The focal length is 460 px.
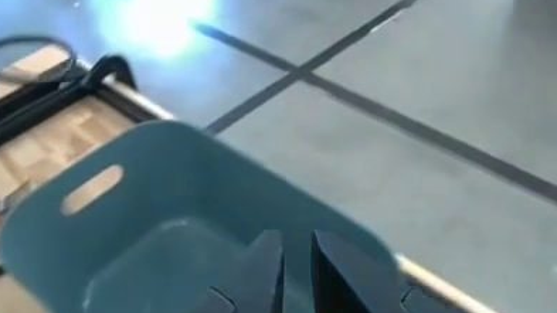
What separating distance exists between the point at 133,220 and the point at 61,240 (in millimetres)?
74

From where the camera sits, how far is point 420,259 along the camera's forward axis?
1382 millimetres

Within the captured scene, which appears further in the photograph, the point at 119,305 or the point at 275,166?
the point at 275,166

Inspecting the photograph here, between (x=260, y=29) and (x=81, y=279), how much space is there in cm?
230.2

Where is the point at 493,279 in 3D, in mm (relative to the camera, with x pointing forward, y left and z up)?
(1316, -610, -350)

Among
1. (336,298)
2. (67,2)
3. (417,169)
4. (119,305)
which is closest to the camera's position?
(336,298)

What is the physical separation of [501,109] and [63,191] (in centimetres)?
185.4

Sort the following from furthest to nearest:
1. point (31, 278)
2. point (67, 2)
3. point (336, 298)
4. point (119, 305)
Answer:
point (67, 2) → point (119, 305) → point (31, 278) → point (336, 298)

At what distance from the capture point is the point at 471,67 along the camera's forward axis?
2118 millimetres

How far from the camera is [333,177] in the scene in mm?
1662

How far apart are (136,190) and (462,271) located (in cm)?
116.5

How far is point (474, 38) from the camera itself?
2285mm

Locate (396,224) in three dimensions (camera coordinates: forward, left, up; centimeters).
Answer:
(148.4, -37.4, -21.8)

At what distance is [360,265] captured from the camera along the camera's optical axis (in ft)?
0.280

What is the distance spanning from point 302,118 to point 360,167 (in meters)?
0.376

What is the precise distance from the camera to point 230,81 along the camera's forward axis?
2.214m

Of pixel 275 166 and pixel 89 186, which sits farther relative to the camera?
pixel 275 166

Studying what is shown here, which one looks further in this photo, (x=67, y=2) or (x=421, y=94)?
(x=67, y=2)

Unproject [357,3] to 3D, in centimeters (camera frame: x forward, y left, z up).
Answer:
(266.8, -44.5, 86.1)

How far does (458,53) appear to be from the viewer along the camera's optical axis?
7.237ft

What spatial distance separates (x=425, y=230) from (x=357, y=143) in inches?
18.06

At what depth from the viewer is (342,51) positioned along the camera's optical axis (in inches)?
90.82

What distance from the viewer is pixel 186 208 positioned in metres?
0.470
